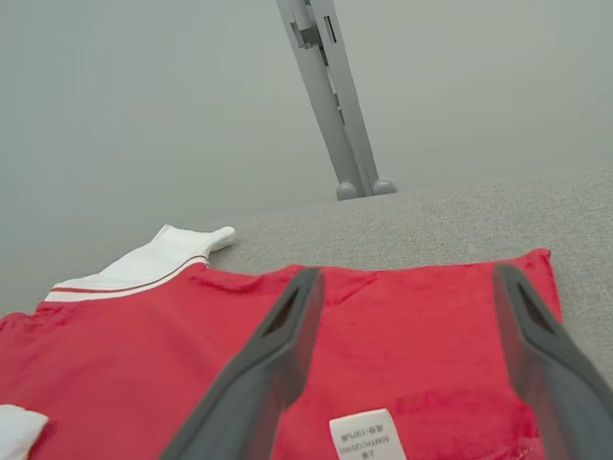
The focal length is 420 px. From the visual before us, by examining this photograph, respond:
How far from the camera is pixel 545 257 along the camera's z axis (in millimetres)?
244

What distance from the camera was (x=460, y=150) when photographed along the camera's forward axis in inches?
26.35

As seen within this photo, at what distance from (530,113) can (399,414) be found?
0.567m

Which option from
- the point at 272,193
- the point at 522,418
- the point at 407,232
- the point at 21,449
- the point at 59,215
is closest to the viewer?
the point at 522,418

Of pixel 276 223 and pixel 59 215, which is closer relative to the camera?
pixel 276 223

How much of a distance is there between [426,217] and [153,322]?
233mm

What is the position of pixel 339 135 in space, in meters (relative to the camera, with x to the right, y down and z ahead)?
(0.058, -0.161, 0.730)

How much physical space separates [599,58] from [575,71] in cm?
3.5

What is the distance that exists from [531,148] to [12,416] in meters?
0.689

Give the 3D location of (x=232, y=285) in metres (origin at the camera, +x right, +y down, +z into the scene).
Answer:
(-0.055, 0.043, 0.342)

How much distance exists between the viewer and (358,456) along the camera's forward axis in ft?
0.540

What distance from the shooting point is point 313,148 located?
2.482ft

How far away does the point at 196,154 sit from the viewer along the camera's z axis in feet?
2.697

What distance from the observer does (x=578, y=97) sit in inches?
22.48

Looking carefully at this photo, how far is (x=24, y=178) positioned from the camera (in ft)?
3.130

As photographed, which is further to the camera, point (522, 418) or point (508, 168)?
point (508, 168)

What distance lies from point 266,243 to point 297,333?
321mm

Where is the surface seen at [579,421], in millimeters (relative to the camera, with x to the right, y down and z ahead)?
(43, 31, 60)

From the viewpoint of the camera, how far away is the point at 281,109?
731 mm

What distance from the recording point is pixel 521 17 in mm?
541

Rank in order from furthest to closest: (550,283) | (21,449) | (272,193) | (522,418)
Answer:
(272,193) > (21,449) > (550,283) > (522,418)

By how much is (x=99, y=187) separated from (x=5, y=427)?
27.46 inches

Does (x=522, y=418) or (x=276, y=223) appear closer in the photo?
(x=522, y=418)
